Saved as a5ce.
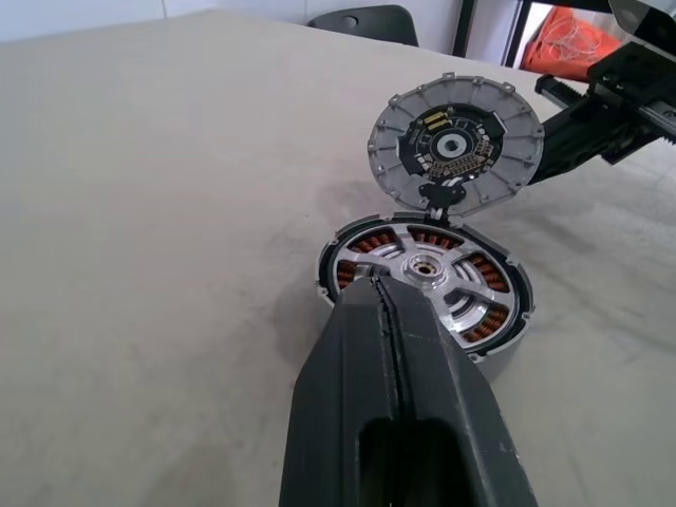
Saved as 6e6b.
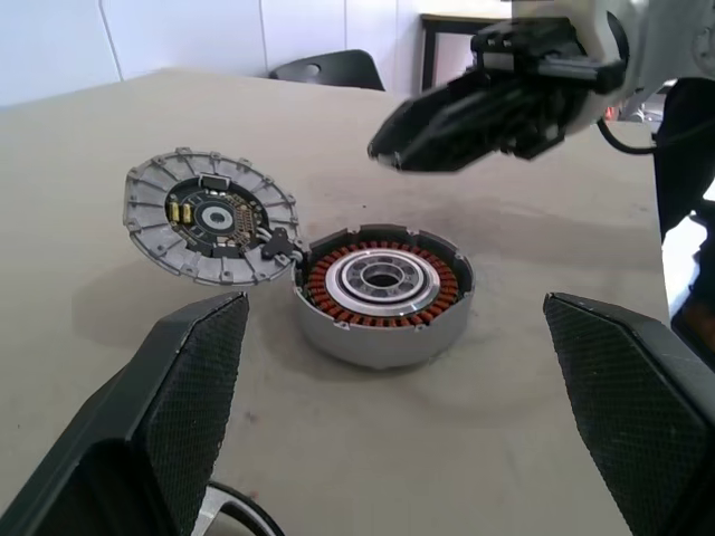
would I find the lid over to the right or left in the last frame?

left

